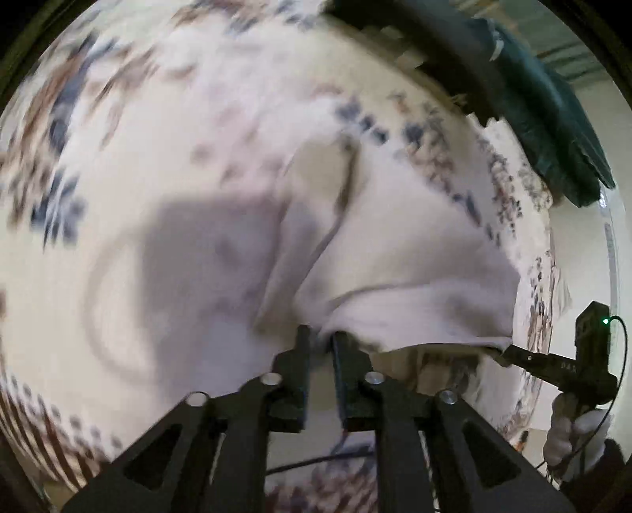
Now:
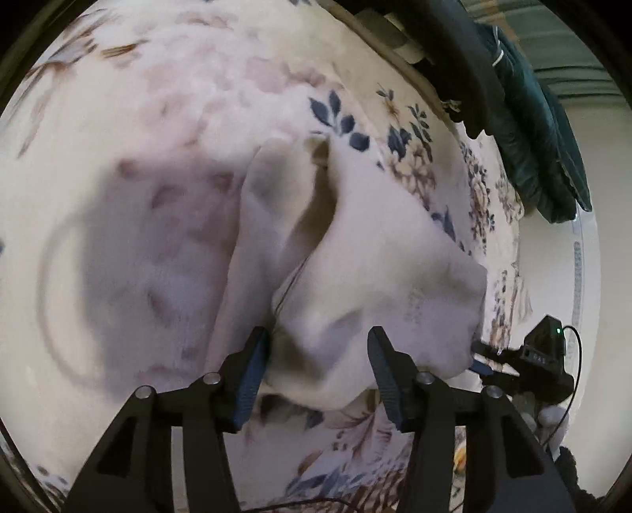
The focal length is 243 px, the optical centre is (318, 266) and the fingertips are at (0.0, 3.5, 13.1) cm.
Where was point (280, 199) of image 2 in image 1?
[315, 187]
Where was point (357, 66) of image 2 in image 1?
[370, 74]
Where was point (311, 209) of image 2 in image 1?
[340, 193]
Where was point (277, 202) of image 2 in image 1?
[312, 190]
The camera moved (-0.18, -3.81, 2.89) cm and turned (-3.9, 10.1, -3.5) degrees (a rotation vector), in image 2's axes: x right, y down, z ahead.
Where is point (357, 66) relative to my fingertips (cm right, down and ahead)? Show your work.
Same point in image 1: (370, 74)
Lens distortion: too large to triangulate
Depth by eye: about 18.6 cm
Right of the camera: about 4.0 cm
Down from the camera: about -20.9 cm
Offset = (right, down, depth) - fingertips = (4.0, -20.9, 18.6) - (0.0, 3.5, 13.1) = (4.0, -24.4, 5.5) cm
Between the fingers? no
